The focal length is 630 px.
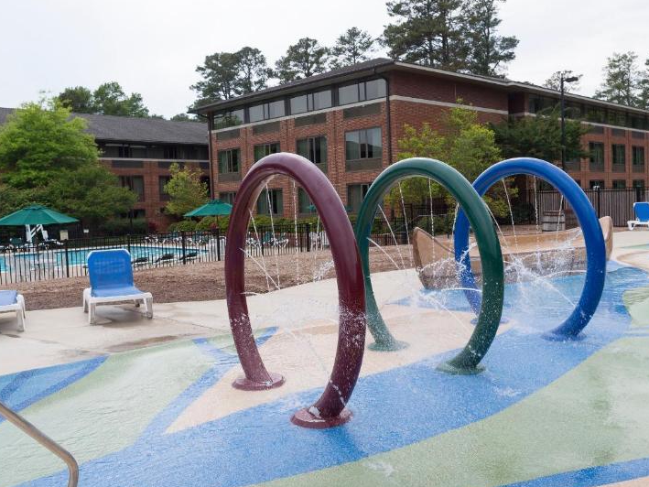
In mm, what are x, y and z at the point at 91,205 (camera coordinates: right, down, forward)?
(-16123, -2651, 44239)

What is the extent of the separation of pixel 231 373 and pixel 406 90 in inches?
1224

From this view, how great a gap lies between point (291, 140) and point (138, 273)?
26.1 meters

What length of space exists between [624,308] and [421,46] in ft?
190

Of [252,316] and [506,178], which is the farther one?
[506,178]

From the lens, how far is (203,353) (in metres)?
8.51

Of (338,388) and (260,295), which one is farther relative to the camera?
(260,295)

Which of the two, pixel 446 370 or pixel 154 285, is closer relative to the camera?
pixel 446 370

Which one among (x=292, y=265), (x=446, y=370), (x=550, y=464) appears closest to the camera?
(x=550, y=464)

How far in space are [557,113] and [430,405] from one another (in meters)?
36.1

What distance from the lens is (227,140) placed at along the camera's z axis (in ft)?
160

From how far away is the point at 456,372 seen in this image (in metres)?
7.04

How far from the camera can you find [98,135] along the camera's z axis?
54.9 m

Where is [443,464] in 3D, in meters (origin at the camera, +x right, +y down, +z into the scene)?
(0.90, 1.67, 4.71)

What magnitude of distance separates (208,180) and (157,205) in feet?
19.1

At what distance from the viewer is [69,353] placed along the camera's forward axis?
8.79m

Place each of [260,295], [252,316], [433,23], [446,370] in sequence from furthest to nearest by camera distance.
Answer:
[433,23]
[260,295]
[252,316]
[446,370]

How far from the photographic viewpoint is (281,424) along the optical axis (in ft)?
18.9

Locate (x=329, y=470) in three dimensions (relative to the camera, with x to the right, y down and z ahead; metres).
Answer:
(0.04, 1.71, 4.73)

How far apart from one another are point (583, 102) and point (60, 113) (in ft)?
132

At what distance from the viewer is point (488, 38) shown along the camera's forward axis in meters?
66.1

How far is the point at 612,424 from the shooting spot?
5210mm

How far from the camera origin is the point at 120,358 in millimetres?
8401
